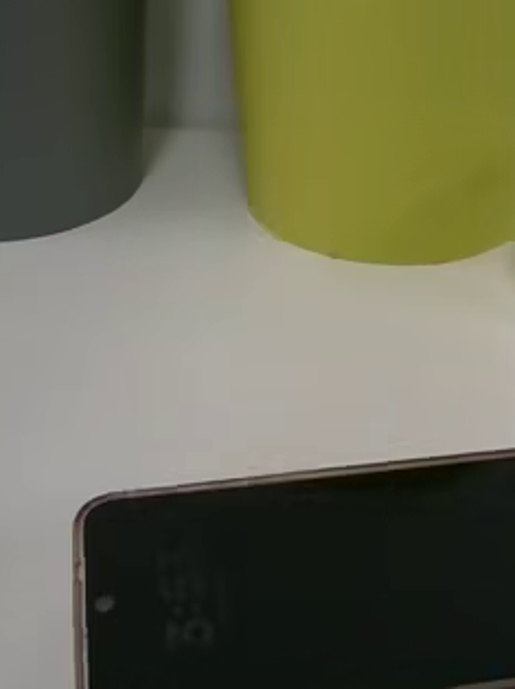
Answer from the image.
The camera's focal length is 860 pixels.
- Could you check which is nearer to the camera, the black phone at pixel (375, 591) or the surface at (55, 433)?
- The black phone at pixel (375, 591).
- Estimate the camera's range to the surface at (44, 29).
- Approx. 40.6cm.
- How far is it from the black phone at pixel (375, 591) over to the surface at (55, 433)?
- Approx. 15.6cm.
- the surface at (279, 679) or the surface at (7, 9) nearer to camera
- The surface at (279, 679).
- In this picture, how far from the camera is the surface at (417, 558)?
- Approx. 23.5cm.
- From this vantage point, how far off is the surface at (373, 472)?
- Approx. 26.1cm.
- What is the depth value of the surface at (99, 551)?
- Approx. 23.3cm.
